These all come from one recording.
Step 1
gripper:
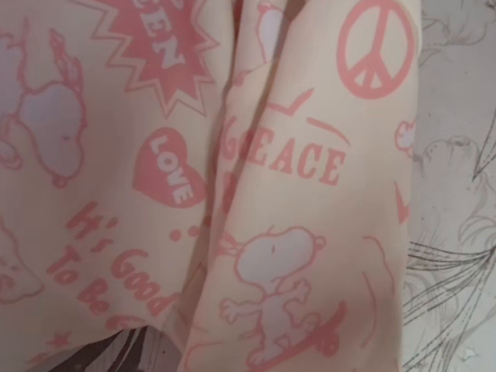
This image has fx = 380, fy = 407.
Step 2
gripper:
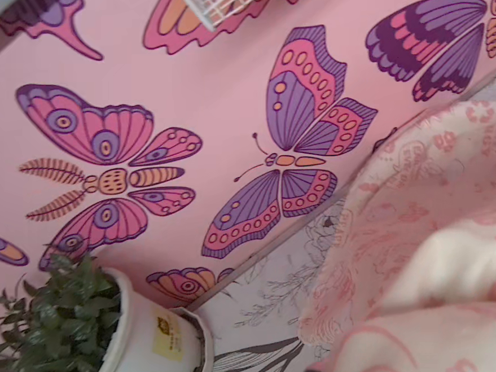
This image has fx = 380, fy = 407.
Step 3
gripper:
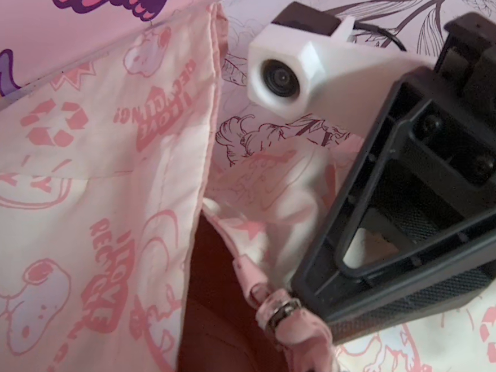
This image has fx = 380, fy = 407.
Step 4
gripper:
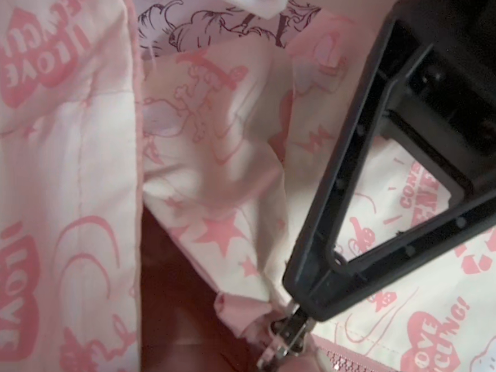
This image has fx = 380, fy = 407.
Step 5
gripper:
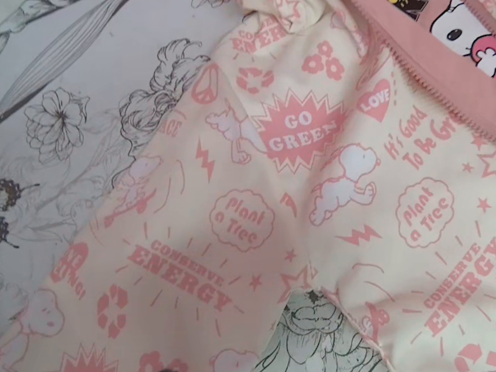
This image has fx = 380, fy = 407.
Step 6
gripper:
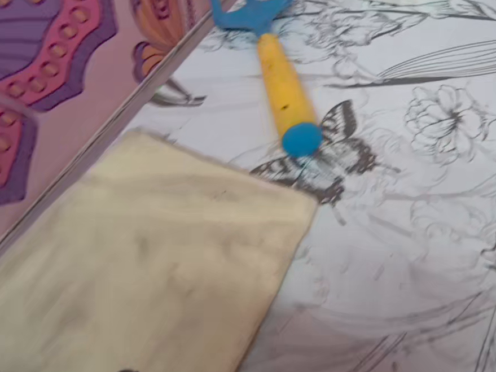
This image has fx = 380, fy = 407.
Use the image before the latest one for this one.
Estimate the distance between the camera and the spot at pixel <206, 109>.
29.2 cm

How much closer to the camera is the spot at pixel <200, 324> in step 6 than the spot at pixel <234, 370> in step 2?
30.5 cm

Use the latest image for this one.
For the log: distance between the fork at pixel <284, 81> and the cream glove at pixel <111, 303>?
15.0 cm

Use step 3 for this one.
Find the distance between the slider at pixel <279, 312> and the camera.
11.9 cm

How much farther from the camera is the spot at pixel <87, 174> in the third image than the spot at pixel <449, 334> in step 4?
3.8 cm

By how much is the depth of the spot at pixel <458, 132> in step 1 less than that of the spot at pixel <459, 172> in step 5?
8.3 cm

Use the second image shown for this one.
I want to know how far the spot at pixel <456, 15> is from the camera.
42.1 cm

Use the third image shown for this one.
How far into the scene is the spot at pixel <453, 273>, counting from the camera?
11.6 cm

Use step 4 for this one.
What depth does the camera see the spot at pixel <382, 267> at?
10.1 cm

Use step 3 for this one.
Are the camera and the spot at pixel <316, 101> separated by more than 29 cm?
nope

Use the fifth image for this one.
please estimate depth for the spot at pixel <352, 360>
23.0 cm

